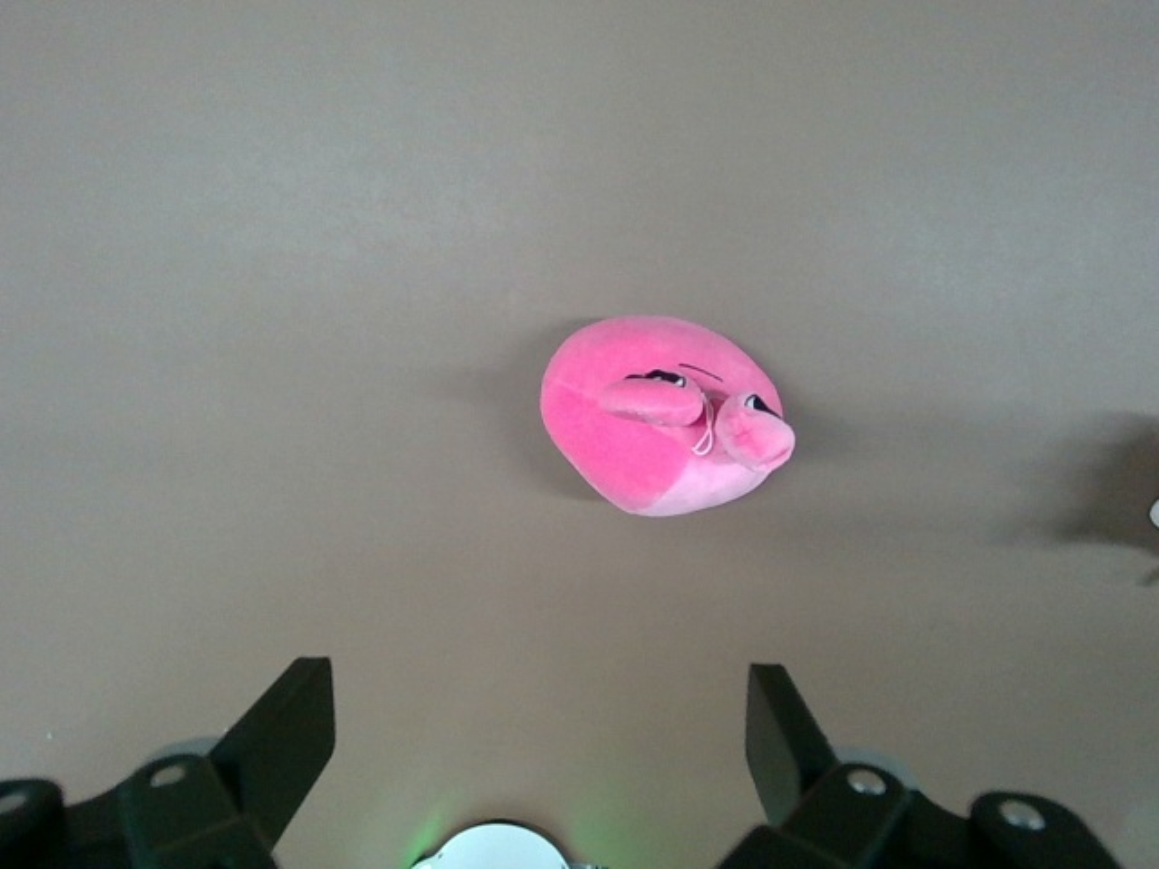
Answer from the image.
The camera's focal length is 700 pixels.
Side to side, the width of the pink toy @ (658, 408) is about 15 cm.
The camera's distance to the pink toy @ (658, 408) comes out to 42 cm.
